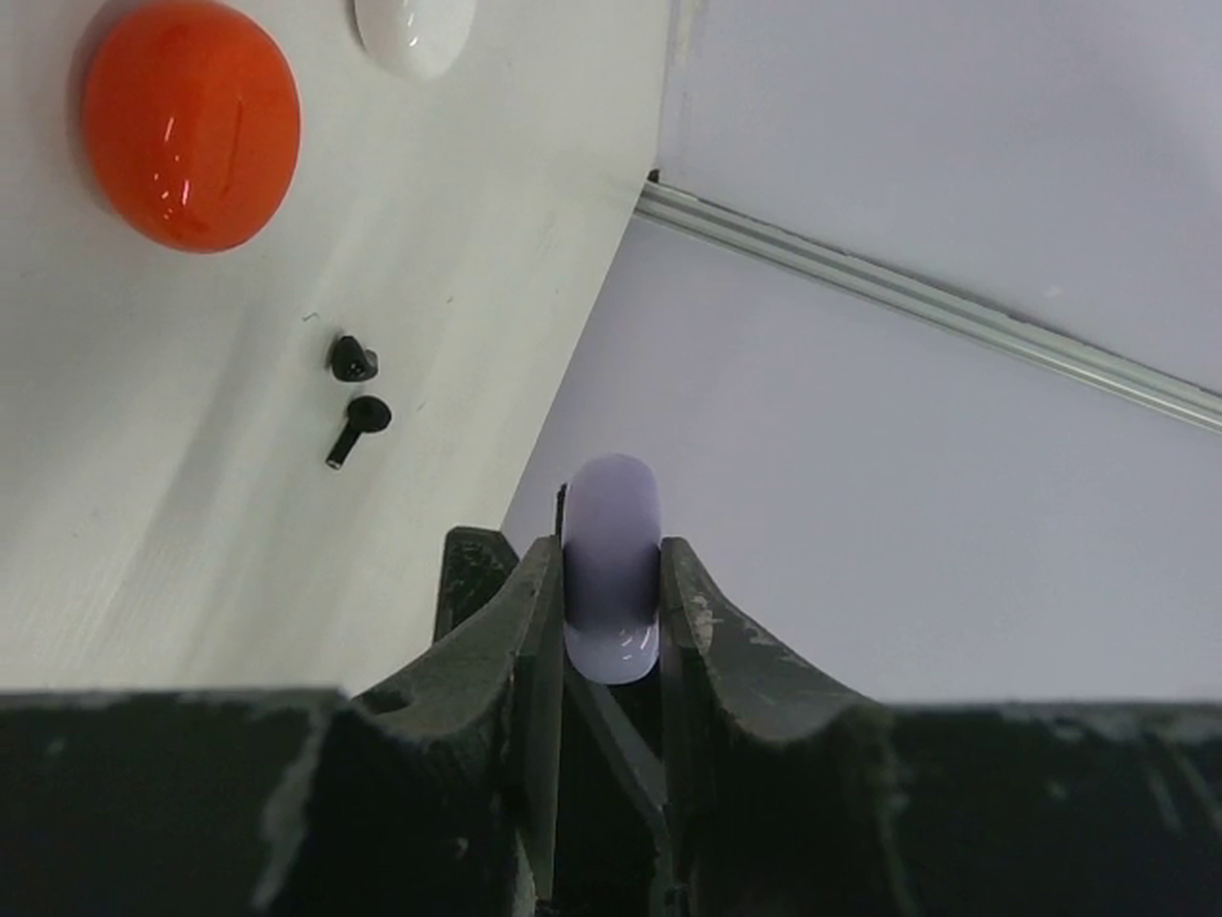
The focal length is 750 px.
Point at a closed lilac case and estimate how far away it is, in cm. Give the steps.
Position in the image: (615, 497)
Edge pixels: (611, 453), (611, 684)
Apparent span = 684 - 453 = 231 px
Real span: about 4.6 cm
Depth = focal length * real span / apparent span = 750 * 4.6 / 231 = 14.9 cm
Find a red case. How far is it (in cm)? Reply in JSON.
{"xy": [188, 119], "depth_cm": 13.8}
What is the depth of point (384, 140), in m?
0.245
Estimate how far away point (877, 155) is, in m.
0.672
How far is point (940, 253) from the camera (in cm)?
76.9
